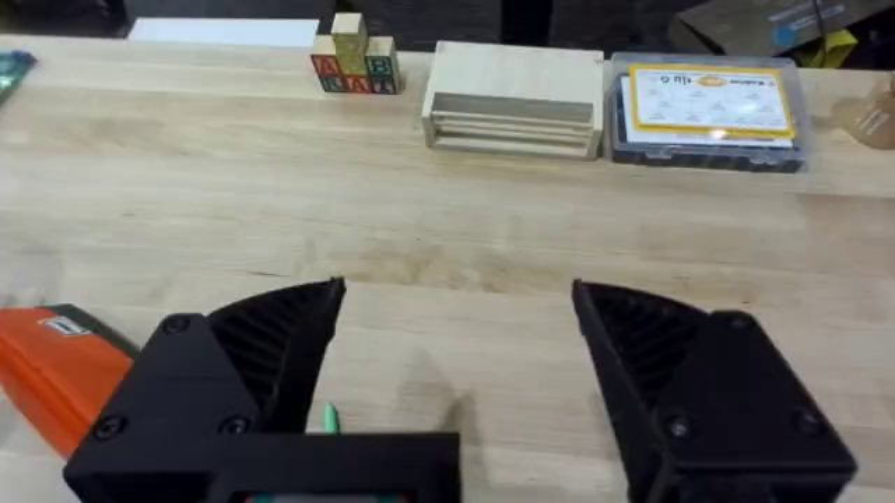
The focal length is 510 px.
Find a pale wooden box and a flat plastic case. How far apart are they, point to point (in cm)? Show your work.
Pale wooden box: pixel (518, 97), depth ≈ 53.5 cm
Flat plastic case: pixel (713, 104), depth ≈ 53.6 cm
Difference in the image plane ≈ 20.6 cm
Depth difference = 53.6 - 53.5 = 0.1 cm
Straight-line distance = √(difference in the image plane² + depth difference²) = √(20.6² + 0.1²) = 20.6 cm
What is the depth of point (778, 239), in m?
0.502
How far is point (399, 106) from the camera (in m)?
0.607
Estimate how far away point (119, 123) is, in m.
0.614
